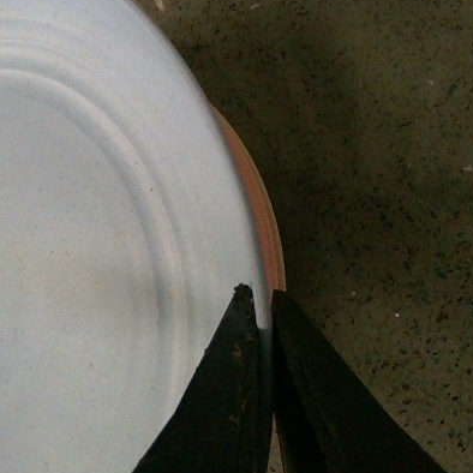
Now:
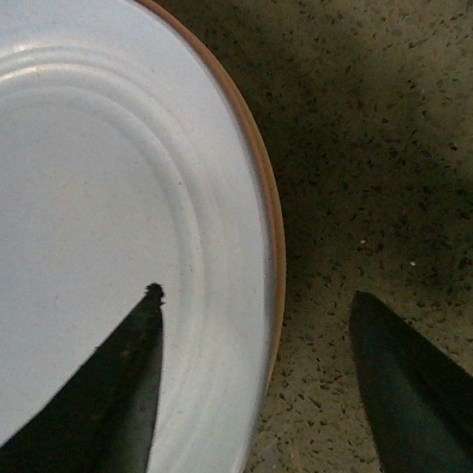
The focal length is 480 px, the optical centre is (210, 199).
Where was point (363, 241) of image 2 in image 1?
[354, 293]
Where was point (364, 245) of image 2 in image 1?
[355, 296]
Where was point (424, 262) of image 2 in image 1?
[407, 314]
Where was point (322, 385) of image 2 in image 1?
hidden
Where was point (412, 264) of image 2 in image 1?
[396, 315]
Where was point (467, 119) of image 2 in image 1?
[446, 192]
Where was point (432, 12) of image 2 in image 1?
[418, 99]
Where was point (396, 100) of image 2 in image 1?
[386, 171]
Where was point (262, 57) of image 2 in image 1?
[271, 126]
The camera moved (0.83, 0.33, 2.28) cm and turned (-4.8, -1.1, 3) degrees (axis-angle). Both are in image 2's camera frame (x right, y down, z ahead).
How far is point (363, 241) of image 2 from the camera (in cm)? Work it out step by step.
Same point in image 1: (354, 293)
Lens distortion: small
With the camera's turn undone = (354, 293) rotated by (4.8, 1.1, -3) degrees = (366, 244)
Parallax in x = 366 - 363 = 3 px, too small to triangulate
Estimated depth ≈ 15.7 cm
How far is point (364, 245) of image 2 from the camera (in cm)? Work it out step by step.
Same point in image 1: (355, 296)
Lens distortion: small
With the camera's turn undone = (355, 296) rotated by (4.8, 1.1, -3) degrees = (367, 247)
Parallax in x = 367 - 364 = 3 px, too small to triangulate
Estimated depth ≈ 15.6 cm
